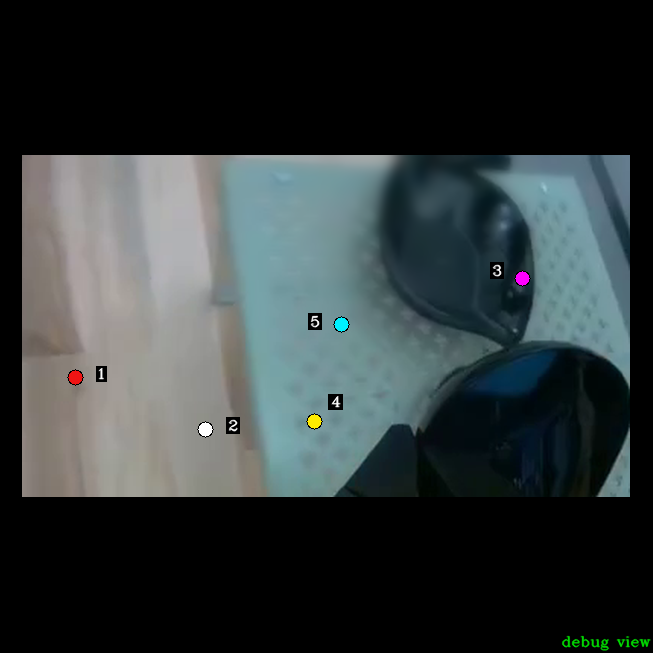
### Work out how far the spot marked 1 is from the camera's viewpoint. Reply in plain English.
It's about 33.4 centimetres away.

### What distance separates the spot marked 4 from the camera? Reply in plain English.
20.9 centimetres or so.

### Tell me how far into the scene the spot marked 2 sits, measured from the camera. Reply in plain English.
Looks like 34.2 centimetres.

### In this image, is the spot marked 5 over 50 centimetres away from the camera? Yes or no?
No.

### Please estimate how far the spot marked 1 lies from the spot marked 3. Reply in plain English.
About 28.3 centimetres apart.

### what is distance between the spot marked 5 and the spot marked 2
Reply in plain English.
Roughly 16.2 centimetres.

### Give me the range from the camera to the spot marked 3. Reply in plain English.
Its depth is about 23.4 centimetres.

